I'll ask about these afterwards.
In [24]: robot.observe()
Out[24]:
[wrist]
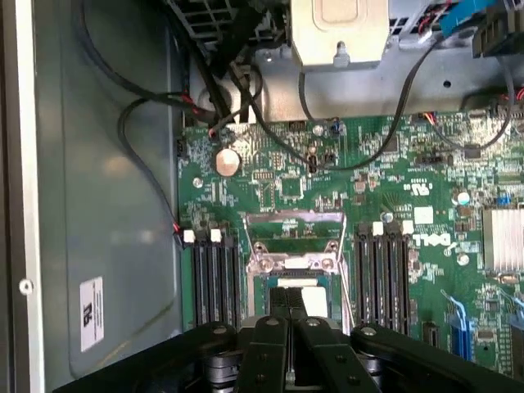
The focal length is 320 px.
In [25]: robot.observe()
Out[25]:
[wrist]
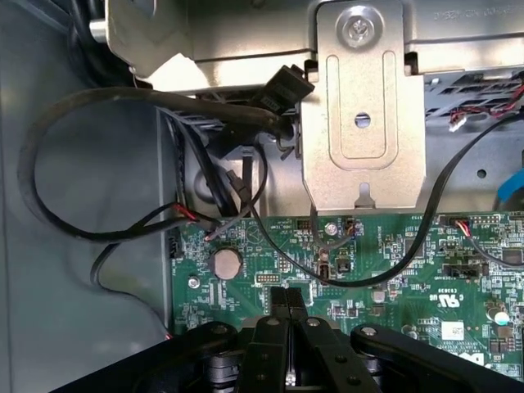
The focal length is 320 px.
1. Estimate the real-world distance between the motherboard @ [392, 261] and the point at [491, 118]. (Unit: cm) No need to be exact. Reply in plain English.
My estimate is 11 centimetres.
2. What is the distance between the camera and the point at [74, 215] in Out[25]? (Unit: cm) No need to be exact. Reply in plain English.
14 centimetres from the camera.
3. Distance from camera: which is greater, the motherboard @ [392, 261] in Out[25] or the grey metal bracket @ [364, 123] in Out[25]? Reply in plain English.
The motherboard is further away.
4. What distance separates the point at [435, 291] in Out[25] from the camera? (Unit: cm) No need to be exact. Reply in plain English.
Maybe 21 centimetres.
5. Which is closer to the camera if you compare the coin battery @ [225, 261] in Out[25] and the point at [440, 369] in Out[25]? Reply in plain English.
The point at [440, 369] in Out[25] is in front.
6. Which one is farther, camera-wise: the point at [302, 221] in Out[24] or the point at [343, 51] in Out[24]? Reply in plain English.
The point at [302, 221] in Out[24] sits farther back.
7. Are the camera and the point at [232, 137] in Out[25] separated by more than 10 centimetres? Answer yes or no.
Yes
